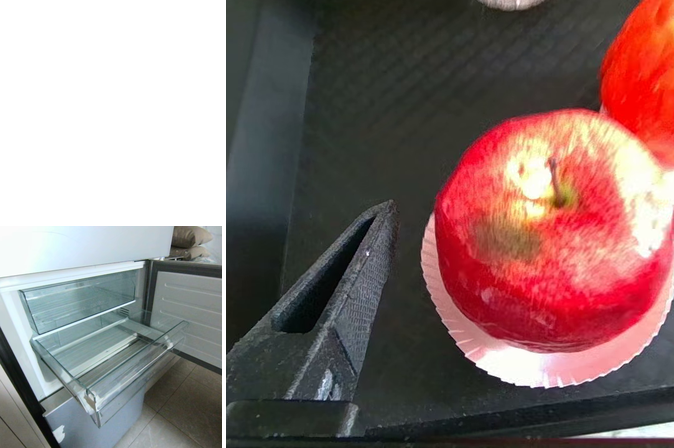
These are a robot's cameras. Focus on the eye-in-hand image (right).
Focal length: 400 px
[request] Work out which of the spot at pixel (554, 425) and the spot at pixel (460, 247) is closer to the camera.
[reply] the spot at pixel (460, 247)
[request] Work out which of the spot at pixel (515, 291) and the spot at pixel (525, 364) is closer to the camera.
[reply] the spot at pixel (515, 291)
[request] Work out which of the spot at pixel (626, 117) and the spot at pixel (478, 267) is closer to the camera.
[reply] the spot at pixel (478, 267)
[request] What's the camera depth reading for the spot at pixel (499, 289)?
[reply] 95 mm
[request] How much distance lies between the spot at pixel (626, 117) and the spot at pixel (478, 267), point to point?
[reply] 100 mm
